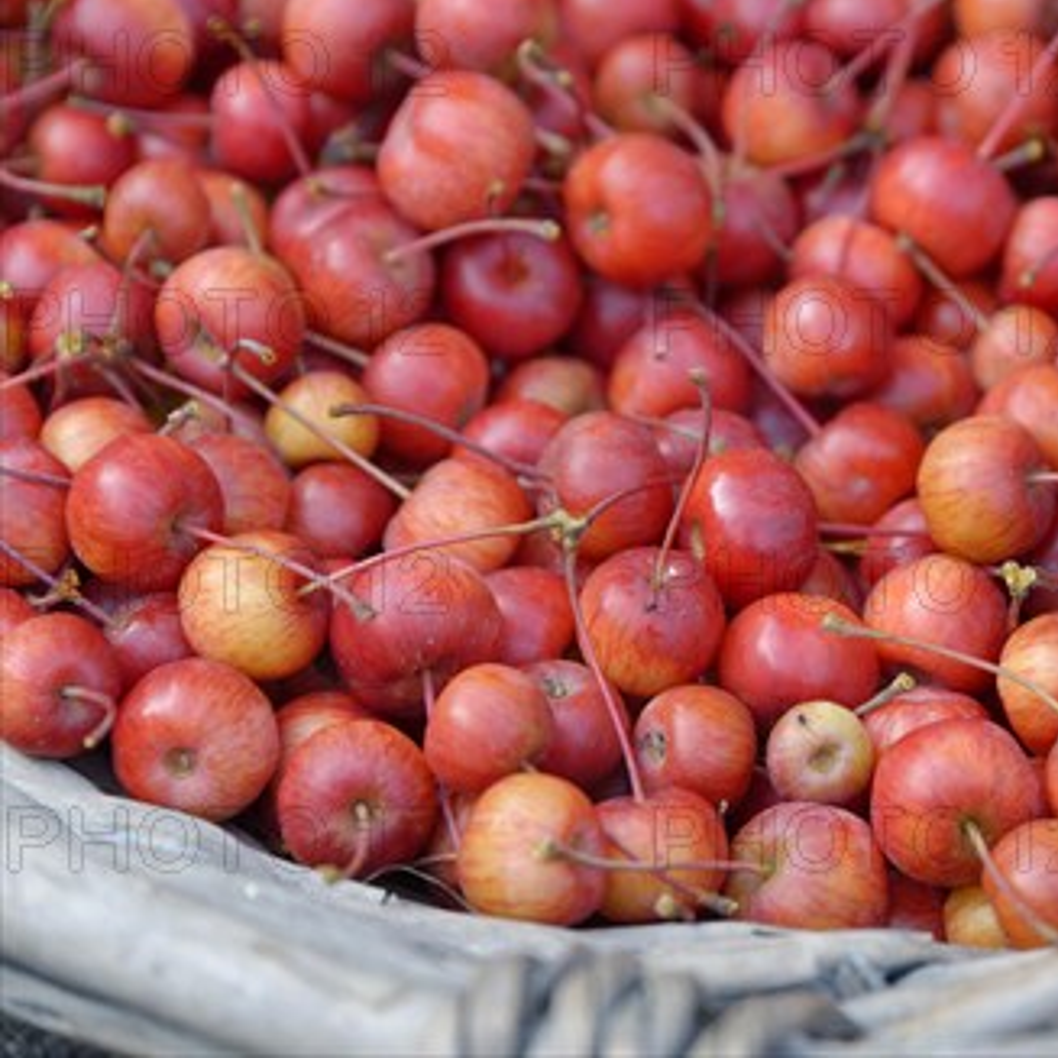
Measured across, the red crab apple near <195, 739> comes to 22 mm.
